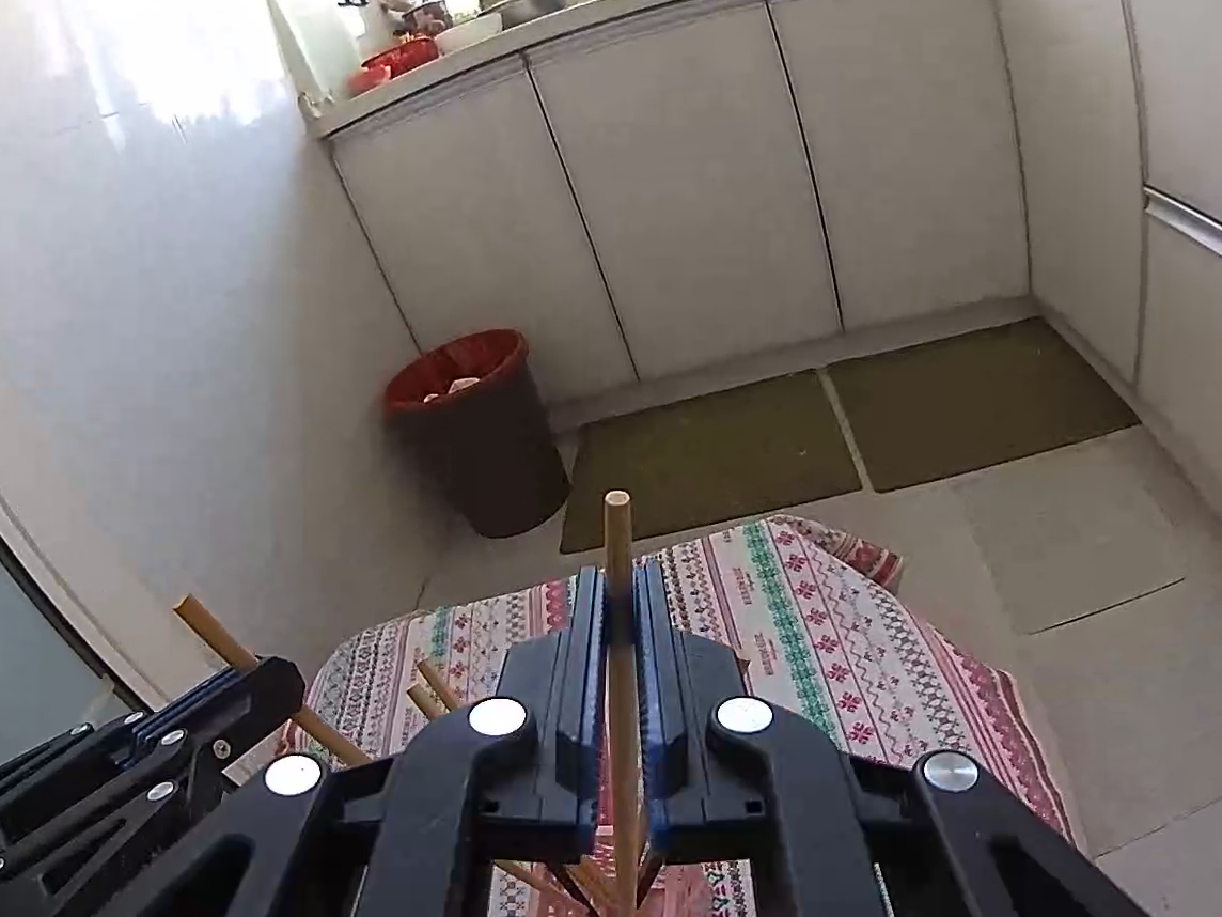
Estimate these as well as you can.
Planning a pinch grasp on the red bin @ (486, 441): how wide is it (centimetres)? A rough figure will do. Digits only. 23
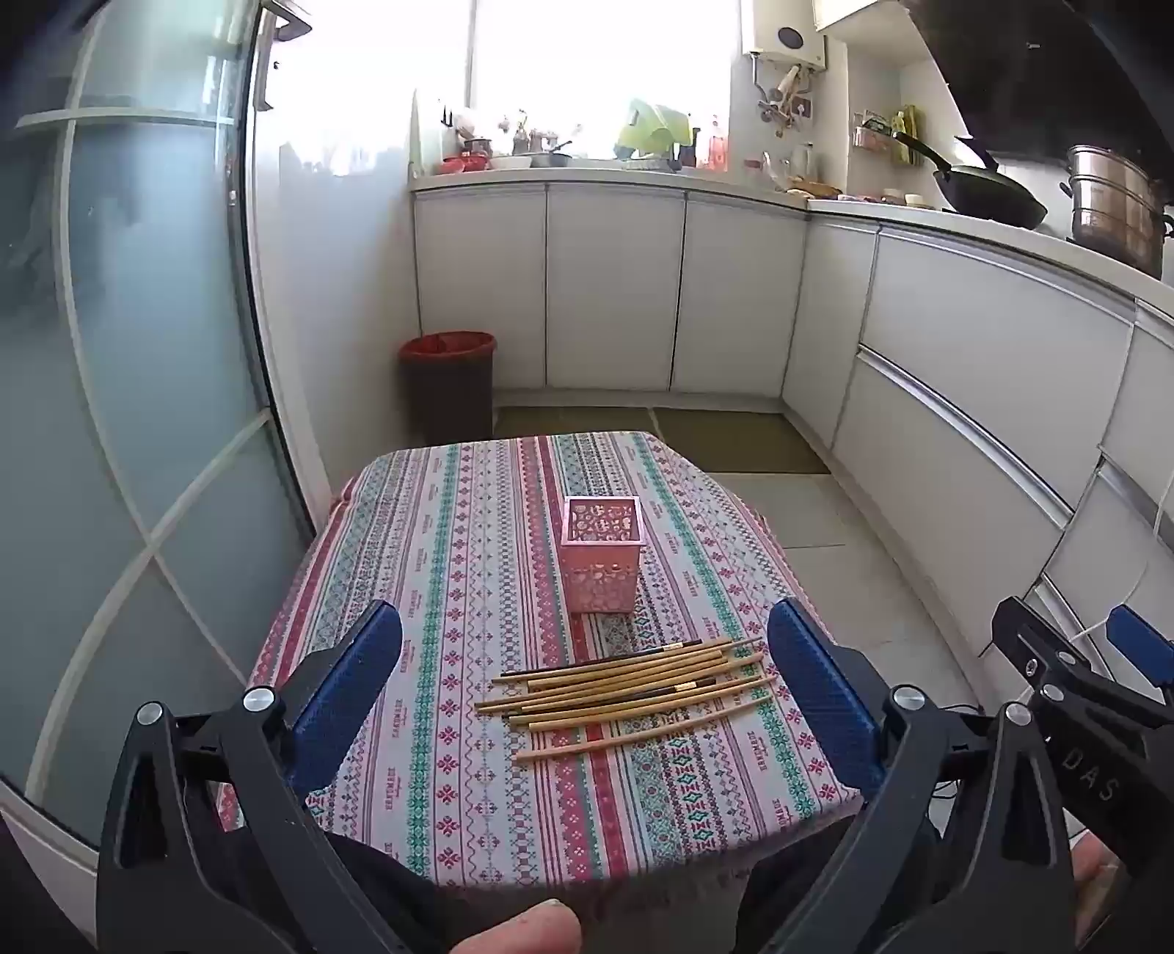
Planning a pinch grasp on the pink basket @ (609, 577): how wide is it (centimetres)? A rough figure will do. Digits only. 7
